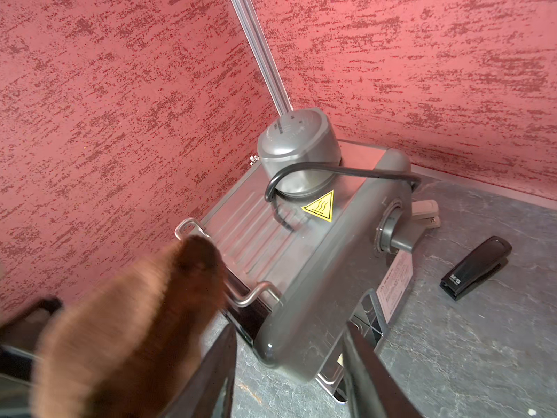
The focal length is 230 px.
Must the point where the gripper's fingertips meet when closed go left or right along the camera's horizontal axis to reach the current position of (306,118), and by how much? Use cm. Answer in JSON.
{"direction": "right", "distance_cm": 2.2}

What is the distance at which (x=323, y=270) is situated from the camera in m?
0.17

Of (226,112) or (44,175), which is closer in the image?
(44,175)

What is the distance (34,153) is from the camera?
463 millimetres

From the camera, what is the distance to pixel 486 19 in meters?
0.29

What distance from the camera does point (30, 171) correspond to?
0.47 meters

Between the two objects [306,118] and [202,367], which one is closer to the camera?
[202,367]

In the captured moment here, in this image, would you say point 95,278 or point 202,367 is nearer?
point 202,367

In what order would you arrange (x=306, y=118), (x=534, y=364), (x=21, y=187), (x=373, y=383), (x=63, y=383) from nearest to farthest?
(x=373, y=383) → (x=63, y=383) → (x=306, y=118) → (x=534, y=364) → (x=21, y=187)

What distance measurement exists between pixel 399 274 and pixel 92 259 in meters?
0.68

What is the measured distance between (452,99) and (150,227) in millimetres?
730

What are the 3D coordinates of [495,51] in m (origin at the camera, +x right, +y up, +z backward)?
(0.299, 0.203, -0.309)

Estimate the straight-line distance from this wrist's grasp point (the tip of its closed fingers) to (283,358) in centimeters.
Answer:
7.6

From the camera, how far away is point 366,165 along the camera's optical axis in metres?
0.21

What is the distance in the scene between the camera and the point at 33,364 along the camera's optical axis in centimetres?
14.9

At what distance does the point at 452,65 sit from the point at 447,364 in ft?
1.35

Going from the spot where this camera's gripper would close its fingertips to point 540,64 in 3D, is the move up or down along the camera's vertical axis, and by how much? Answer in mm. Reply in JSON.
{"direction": "up", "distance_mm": 222}

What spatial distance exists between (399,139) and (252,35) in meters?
0.46

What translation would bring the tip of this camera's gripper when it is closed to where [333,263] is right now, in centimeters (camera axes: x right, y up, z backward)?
(3.9, 1.0, -8.1)

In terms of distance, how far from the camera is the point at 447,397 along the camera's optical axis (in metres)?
0.30

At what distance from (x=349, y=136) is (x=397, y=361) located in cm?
51.1

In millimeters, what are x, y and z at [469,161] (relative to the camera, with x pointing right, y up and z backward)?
(377, 88, -449)

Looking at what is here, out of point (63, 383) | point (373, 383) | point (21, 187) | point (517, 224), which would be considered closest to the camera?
point (373, 383)

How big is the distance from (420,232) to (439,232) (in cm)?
28.3

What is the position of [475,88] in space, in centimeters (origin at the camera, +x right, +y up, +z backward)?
(31.2, 17.7, -35.6)

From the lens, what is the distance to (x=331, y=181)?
0.22 m

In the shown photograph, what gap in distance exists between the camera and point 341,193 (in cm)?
20.6
